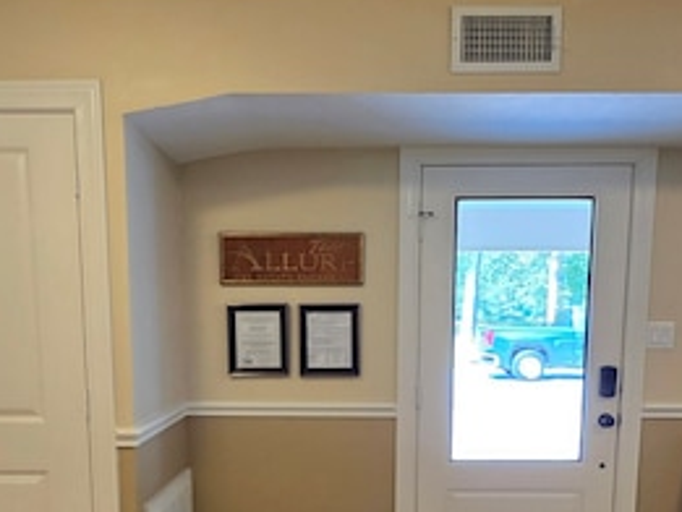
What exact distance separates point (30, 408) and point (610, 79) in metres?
2.23

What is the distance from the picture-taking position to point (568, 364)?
314cm

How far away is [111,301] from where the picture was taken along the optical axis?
2.41m

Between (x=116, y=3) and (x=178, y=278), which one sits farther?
(x=178, y=278)

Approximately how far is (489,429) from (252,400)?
1.09 metres

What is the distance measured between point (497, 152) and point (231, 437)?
1709mm

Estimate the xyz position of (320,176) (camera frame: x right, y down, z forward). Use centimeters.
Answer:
(-10, -31, 317)

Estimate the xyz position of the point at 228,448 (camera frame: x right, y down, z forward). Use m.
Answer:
(-0.52, 0.89, 3.11)

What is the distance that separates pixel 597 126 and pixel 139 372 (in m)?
1.94

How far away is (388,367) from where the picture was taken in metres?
3.13

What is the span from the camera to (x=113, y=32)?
2.45 metres

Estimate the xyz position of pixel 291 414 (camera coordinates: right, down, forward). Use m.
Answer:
(-0.23, 0.73, 3.11)

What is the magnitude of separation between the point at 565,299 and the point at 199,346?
1639 millimetres

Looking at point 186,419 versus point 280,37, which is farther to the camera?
point 186,419

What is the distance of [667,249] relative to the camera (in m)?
3.13

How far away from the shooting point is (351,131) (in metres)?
2.91

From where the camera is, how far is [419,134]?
9.66 feet

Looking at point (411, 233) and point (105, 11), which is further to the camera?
point (411, 233)

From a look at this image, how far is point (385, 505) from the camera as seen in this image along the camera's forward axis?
3090mm

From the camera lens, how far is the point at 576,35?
8.02 ft

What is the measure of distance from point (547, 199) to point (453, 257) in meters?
0.47
